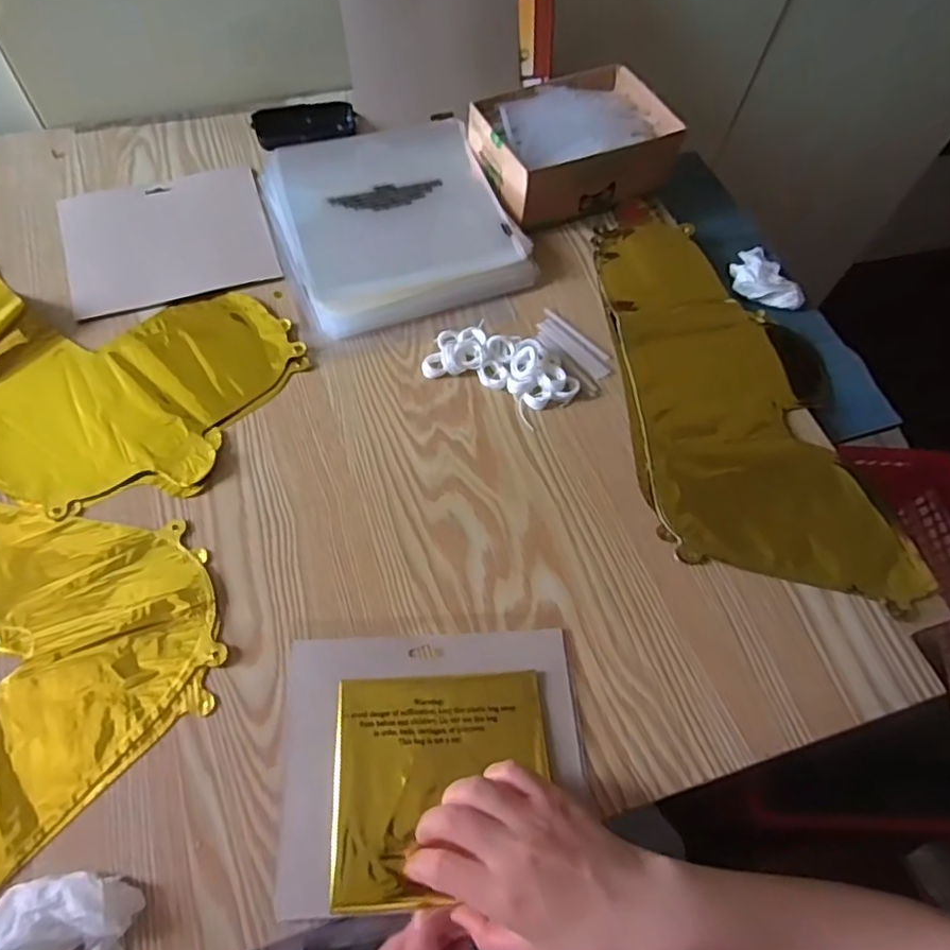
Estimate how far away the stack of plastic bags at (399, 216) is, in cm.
62.7
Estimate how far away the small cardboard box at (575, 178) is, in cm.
64.3
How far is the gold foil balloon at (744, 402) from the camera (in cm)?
55.4
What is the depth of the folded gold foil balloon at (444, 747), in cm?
40.6
